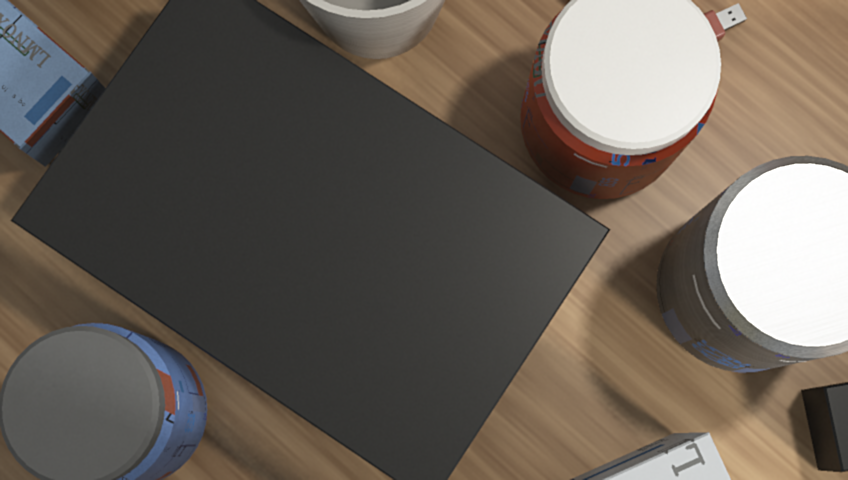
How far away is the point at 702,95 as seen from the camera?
1.635ft

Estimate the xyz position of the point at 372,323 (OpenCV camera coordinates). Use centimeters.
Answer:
(-2.0, 3.3, 51.8)

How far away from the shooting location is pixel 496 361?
515mm

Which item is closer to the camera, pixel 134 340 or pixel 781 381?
pixel 134 340

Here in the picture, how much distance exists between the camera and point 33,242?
589mm

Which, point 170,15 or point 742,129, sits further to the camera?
point 742,129

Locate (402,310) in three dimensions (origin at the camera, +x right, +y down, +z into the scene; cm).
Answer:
(-0.8, 2.8, 51.8)

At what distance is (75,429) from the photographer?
0.48 metres

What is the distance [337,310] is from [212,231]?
5.9cm

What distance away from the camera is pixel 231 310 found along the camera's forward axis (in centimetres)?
51.9

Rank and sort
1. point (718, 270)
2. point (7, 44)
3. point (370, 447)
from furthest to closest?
point (7, 44) > point (370, 447) > point (718, 270)

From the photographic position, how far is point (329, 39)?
0.60 meters

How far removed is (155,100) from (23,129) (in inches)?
2.64

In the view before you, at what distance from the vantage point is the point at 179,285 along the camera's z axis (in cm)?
52.0

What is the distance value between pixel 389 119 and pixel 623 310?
5.50 inches

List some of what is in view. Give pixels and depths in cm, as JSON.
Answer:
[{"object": "can", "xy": [763, 269], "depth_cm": 47.6}]

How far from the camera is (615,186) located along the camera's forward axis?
0.56 meters

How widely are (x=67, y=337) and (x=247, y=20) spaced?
0.481 feet
